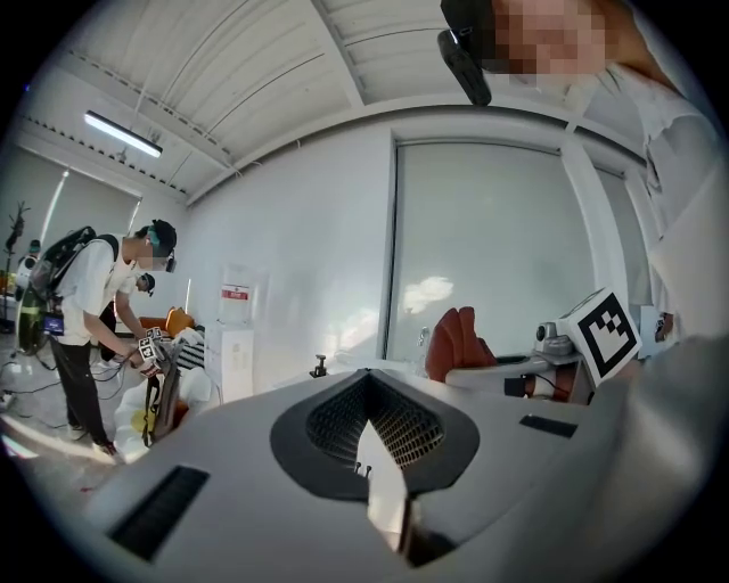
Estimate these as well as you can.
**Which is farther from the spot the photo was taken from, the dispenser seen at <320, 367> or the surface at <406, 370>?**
The surface at <406, 370>.

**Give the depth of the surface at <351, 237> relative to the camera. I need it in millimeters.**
1125 millimeters.

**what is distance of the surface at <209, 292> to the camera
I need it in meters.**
1.635 meters.

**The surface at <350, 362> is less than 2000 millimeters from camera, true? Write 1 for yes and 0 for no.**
1

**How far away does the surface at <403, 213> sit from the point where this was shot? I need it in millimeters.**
1211 millimeters.

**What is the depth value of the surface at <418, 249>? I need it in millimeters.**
1130 millimeters.

